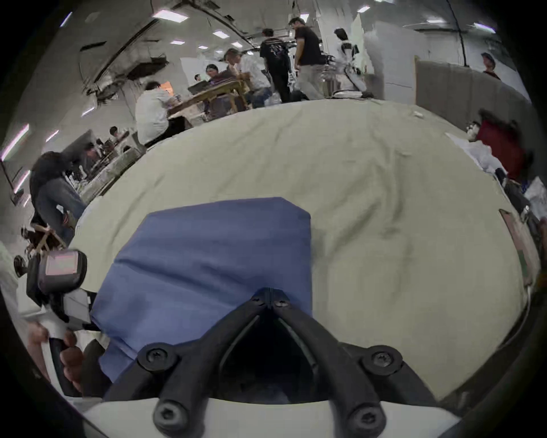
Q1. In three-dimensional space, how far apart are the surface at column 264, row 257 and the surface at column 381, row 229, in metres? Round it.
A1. 0.12 metres

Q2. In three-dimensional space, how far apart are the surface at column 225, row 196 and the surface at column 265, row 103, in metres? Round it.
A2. 2.06 metres

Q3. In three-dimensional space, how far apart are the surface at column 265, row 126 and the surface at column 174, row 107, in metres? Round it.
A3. 1.72 metres

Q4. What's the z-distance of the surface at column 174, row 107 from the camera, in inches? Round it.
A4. 53 inches

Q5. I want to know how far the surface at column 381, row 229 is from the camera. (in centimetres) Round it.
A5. 15 centimetres

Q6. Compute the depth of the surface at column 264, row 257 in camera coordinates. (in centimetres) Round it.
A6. 15 centimetres

